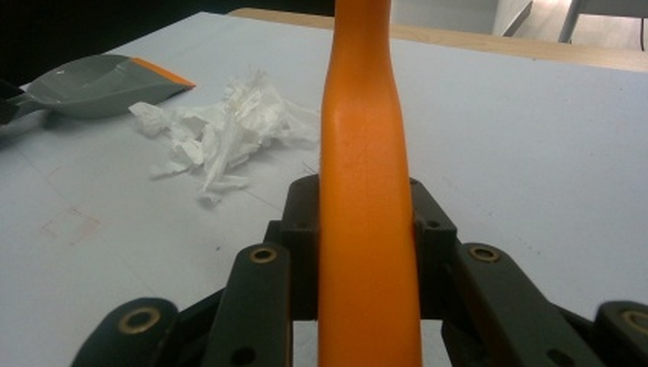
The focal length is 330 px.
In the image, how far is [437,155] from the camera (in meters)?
0.258

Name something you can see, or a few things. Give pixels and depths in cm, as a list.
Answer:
- scraps (220, 133): 27.6 cm
- dustpan lip (158, 72): 44.2 cm

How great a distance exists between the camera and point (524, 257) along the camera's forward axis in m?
0.186

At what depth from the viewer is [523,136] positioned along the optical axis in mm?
260

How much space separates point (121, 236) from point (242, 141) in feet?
0.371

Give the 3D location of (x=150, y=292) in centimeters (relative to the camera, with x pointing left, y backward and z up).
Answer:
(10.6, -20.2, -6.7)

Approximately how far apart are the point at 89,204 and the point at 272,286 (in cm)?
27.8

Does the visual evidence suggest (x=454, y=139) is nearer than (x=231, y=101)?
Yes

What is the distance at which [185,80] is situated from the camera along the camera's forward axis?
0.418 metres

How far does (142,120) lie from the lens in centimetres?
33.2

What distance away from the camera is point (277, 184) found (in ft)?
0.849

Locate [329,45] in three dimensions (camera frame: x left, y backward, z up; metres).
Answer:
(-0.008, -0.447, 0.186)

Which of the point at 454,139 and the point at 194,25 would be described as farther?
the point at 194,25

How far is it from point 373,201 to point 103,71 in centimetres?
54.6

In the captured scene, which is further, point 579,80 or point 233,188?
point 579,80

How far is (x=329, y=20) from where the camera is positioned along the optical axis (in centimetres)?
58.9

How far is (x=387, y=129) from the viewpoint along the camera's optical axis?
0.086 m

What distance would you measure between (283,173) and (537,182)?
18.3 cm
